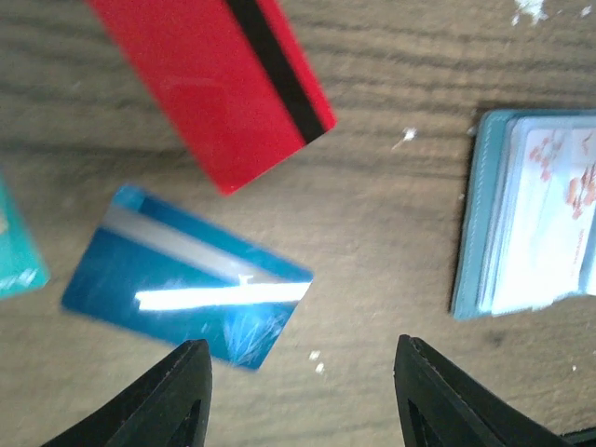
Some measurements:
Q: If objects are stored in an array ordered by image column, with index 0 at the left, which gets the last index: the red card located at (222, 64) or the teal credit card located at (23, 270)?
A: the red card
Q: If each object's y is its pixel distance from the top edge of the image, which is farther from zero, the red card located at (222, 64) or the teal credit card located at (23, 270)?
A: the teal credit card
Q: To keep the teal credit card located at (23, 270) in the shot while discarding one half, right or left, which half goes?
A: right
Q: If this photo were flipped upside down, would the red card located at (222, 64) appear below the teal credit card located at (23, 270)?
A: yes
